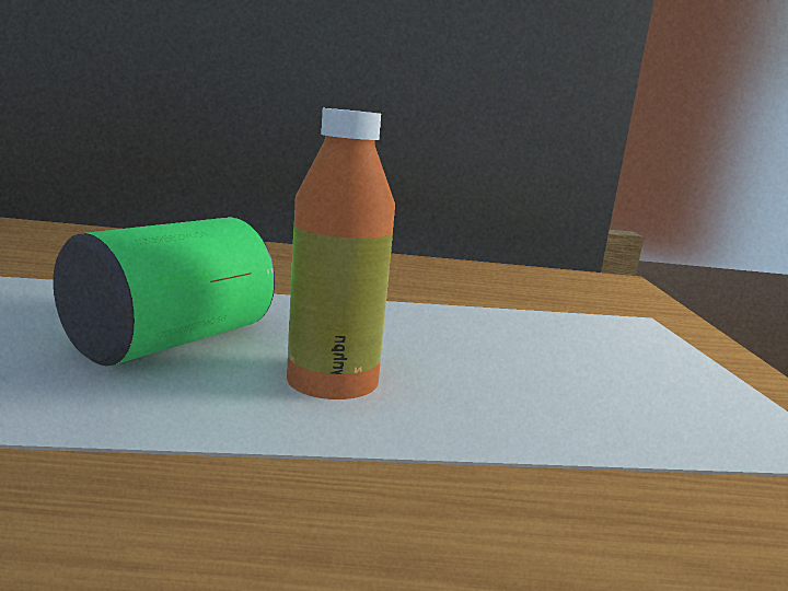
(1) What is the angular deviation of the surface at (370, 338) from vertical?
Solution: 0 deg
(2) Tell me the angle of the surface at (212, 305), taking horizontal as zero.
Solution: 83 deg
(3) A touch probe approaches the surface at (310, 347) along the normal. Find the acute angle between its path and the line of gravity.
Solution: 90 deg
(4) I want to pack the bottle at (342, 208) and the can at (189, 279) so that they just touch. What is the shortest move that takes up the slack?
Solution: 4.3cm
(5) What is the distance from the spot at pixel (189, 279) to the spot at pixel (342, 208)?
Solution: 10.5cm
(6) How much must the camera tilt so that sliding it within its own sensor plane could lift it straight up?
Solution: 17 deg
